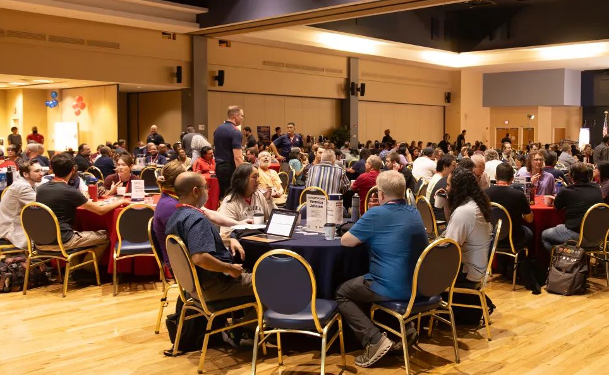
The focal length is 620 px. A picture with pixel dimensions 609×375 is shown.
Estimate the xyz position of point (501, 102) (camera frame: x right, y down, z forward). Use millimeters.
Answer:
(7464, -3210, 23232)

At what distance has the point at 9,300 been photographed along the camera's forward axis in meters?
5.79

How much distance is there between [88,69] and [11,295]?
8.85 m

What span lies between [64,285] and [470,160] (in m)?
4.04

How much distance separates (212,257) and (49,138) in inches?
593

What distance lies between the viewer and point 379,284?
3934 mm

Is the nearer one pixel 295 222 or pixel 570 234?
pixel 295 222

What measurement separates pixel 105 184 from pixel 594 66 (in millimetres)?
18718

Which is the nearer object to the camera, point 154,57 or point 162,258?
point 162,258

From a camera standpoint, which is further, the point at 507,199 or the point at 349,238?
the point at 507,199

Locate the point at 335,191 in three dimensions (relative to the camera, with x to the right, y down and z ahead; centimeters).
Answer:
(37, 5, 745)

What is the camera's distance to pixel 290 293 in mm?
3535

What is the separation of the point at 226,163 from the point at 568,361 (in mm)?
5395

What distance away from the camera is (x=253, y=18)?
1230 centimetres

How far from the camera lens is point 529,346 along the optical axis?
4.45 meters

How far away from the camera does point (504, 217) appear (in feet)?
18.8

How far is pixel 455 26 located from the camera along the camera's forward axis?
65.3ft

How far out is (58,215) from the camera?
587 cm

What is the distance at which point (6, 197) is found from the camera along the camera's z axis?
6230mm

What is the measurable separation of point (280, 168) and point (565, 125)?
55.3 ft

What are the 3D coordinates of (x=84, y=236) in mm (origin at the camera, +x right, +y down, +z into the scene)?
(-2105, 466, 5980)

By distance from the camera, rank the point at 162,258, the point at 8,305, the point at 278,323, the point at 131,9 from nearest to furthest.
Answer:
the point at 278,323 < the point at 162,258 < the point at 8,305 < the point at 131,9

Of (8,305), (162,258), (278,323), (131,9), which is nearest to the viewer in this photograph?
(278,323)
